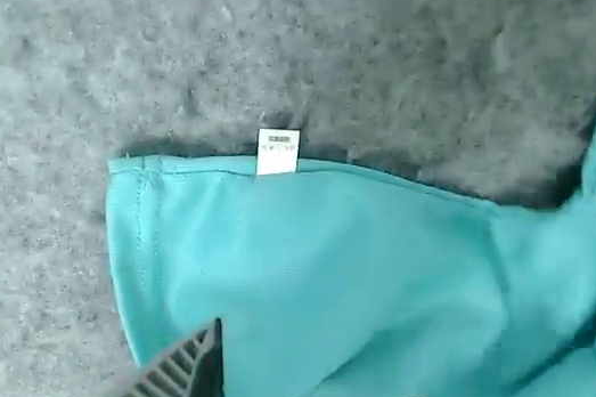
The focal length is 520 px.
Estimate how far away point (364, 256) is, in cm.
17.7
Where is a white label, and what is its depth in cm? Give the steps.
Location: (278, 151)
Edges: (278, 129), (278, 172)
Apparent size = 172 - 129 = 43 px
True size ≈ 1.4 cm
Depth = focal length * true size / apparent size = 520 * 1.4 / 43 = 16.9 cm
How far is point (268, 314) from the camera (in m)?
0.185
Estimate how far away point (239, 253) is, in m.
0.178
